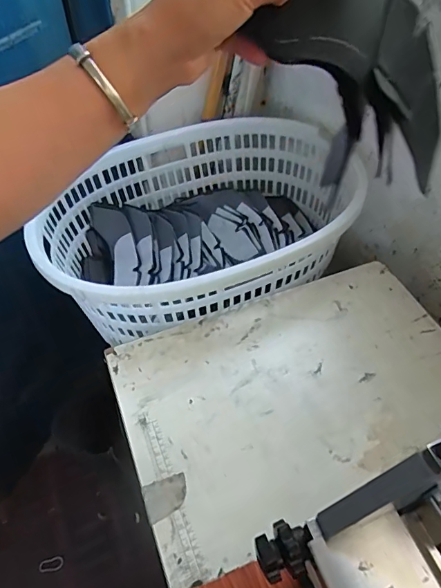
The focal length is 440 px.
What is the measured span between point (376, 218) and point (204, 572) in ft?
2.473

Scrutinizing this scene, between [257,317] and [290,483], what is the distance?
281mm

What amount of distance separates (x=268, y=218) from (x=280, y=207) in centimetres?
11.7

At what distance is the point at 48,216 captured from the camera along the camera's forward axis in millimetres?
882

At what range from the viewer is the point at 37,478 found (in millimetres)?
1251

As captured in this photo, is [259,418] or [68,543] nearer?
[259,418]

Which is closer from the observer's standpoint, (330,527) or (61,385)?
(330,527)

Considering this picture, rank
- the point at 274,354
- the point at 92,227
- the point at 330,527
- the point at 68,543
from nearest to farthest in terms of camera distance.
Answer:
the point at 330,527
the point at 274,354
the point at 92,227
the point at 68,543

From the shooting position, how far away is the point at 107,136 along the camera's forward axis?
11.67 inches

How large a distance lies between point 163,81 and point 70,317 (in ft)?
3.111

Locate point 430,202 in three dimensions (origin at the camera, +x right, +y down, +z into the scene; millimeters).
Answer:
(369, -161, 777)

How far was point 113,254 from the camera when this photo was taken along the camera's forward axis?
1.011 meters

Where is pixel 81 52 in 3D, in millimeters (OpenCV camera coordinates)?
(-86, -149, 273)

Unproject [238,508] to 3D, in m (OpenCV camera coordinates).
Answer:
(0.023, 0.281, 0.579)

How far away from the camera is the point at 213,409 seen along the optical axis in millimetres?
669

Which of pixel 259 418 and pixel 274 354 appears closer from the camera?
pixel 259 418

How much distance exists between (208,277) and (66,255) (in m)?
0.394

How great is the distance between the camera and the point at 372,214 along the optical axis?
0.968m

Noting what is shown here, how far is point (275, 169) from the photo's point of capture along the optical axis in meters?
1.080

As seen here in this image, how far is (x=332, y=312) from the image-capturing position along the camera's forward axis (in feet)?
2.576

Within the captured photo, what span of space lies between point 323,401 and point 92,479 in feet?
2.821

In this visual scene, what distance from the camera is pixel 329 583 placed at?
0.360m

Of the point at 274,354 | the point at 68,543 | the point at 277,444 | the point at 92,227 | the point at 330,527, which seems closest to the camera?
the point at 330,527
